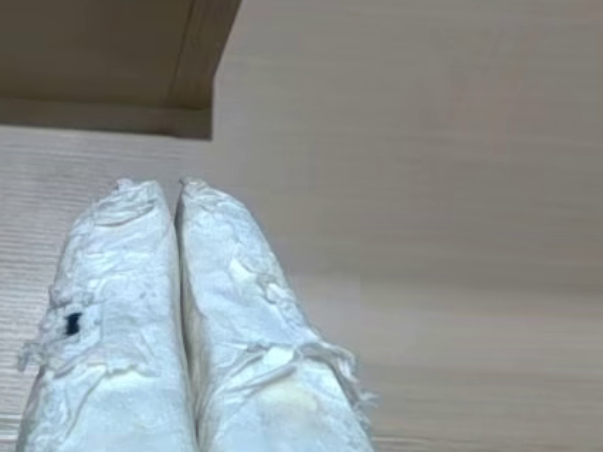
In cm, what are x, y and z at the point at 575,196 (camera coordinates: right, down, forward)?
(12.7, -1.3, 48.7)

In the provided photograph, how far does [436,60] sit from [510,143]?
2.16 inches

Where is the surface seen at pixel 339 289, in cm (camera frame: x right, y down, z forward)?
(1.5, 3.0, 44.2)

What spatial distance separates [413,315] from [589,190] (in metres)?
0.112

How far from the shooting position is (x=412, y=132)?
1.560 feet

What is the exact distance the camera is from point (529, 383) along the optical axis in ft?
1.486

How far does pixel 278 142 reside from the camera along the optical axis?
0.456m

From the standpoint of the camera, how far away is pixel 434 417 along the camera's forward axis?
0.438 m

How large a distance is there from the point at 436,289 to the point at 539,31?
0.151 metres

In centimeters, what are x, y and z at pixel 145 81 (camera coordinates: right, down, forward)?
(-7.2, -6.6, 42.0)

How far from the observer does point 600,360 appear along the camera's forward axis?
46.6 centimetres

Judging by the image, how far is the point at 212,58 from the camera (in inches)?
15.88

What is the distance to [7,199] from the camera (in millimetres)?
414

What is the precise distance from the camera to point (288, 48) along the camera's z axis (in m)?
0.473

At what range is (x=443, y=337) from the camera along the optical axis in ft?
1.467
